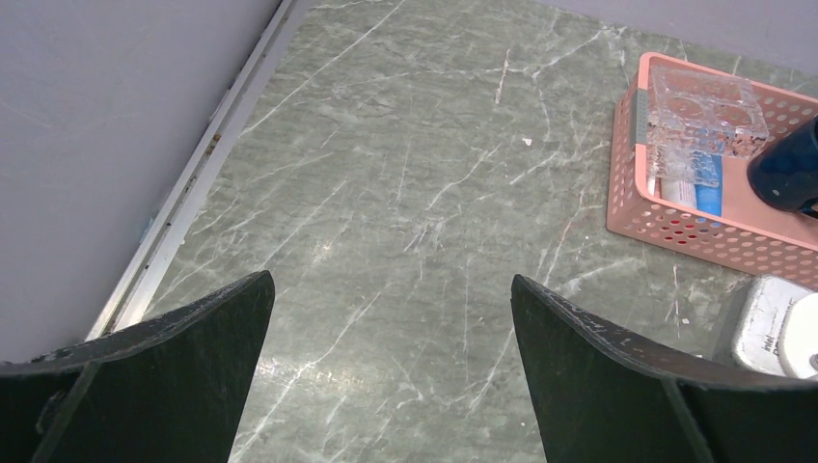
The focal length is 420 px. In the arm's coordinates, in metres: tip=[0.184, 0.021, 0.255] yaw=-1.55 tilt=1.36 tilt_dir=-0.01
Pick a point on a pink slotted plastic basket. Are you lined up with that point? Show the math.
Pink slotted plastic basket: at (759, 240)
Spot straight below the gripper: (363, 379)
Offset right in the picture ≈ 0.367 m
Offset up in the picture ≈ 0.123 m
Picture right, in the arm's axes = (cos(yaw), sin(yaw)) = (cos(-1.55), sin(-1.55)) = (0.021, -1.000)
Picture up, in the arm's axes = (-sin(yaw), cos(yaw)) = (1.000, 0.021)
Move = offset right × picture right + offset up × picture up = 0.367 × (0.021, -1.000) + 0.123 × (1.000, 0.021) = (0.131, -0.364) m
Target = tip + move = (0.184, 0.021) + (0.131, -0.364) = (0.315, -0.343) m
Distance to move = √(0.131² + (-0.364)²) = 0.387 m
Lined up (within 0.02 m)? 0.387 ≥ 0.02, so no
